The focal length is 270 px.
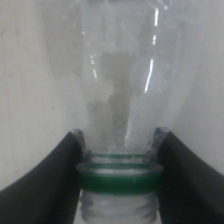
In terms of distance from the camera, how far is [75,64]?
156 mm

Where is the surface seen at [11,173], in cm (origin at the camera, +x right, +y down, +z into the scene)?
(-5.9, 3.6, 16.1)

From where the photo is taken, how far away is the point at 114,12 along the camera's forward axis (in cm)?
15.1

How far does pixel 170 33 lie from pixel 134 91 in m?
0.04

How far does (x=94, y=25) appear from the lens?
0.15 meters

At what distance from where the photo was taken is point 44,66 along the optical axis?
0.16 metres

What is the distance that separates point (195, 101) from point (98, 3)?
0.08 metres

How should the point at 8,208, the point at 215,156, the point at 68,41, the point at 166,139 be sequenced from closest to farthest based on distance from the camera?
1. the point at 8,208
2. the point at 166,139
3. the point at 215,156
4. the point at 68,41

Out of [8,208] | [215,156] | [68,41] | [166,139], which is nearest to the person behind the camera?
[8,208]

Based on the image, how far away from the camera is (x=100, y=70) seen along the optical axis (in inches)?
6.00

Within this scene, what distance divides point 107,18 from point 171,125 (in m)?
0.07

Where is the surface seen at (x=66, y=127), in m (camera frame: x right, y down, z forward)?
(-0.026, 0.009, 0.157)

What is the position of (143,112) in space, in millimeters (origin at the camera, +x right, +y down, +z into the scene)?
(17, 0, 149)

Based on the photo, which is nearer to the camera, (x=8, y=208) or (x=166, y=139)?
(x=8, y=208)

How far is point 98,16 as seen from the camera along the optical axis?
0.15 meters

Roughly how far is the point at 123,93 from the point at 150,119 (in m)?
0.02

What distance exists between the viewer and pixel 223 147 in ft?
0.44

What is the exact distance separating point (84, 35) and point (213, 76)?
0.07 metres

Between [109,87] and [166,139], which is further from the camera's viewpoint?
[109,87]

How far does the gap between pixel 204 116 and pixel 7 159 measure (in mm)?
114

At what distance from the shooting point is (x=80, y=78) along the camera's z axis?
15.6 centimetres

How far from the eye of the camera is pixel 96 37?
0.15m

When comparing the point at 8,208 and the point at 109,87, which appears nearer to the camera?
the point at 8,208
